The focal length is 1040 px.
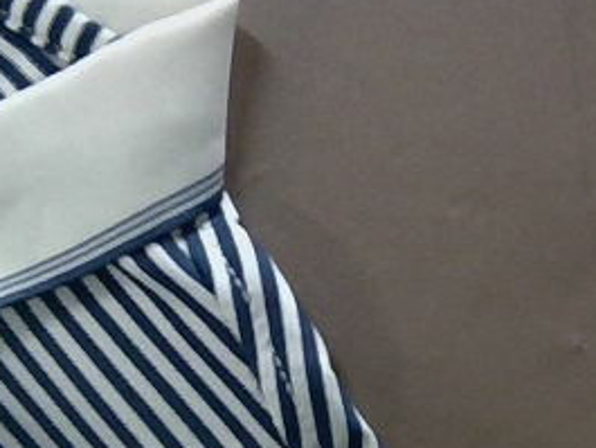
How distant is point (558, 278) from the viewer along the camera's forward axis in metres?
0.203

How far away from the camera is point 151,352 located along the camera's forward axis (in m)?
0.207

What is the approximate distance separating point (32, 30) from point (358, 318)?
91 mm

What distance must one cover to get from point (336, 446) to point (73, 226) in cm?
6.9

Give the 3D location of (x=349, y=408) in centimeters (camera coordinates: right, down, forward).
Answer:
(1.0, 3.6, 20.0)

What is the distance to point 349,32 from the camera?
0.715ft

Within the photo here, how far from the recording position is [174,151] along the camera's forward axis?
0.210 m

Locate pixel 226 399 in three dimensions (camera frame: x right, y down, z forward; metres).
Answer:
(-0.014, 0.034, 0.202)

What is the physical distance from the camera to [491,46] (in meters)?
0.213

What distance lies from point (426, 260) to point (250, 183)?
39 millimetres

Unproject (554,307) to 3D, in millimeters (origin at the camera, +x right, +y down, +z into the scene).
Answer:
(50, 16, 202)

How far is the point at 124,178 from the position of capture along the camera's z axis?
210mm

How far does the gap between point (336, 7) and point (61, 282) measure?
0.262 ft

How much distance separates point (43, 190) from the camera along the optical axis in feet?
0.695

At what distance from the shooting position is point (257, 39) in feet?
0.724

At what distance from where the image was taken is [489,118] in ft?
0.691

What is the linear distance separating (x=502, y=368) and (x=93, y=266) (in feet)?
0.276

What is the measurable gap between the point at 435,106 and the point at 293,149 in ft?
0.098
